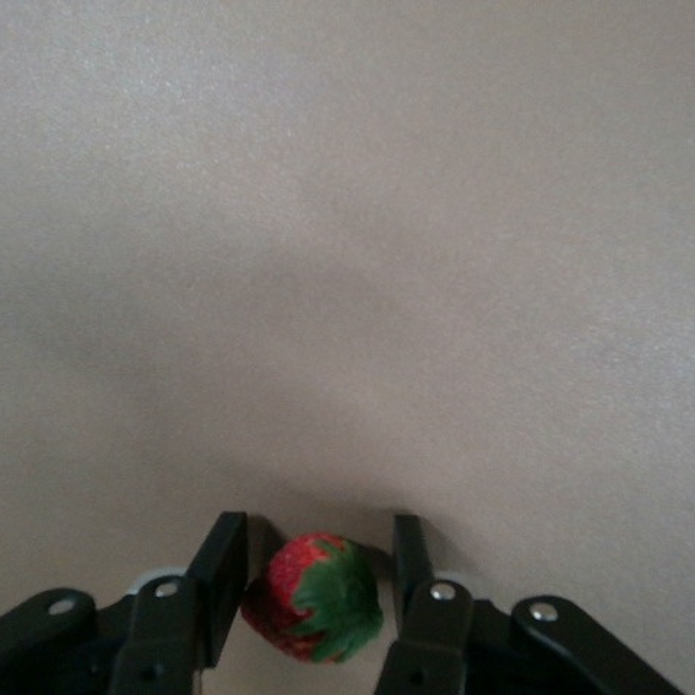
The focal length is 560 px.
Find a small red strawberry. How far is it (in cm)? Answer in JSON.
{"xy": [312, 604], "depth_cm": 12.9}
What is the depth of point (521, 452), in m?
0.15
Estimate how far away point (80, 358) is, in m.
0.16
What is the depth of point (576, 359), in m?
0.14
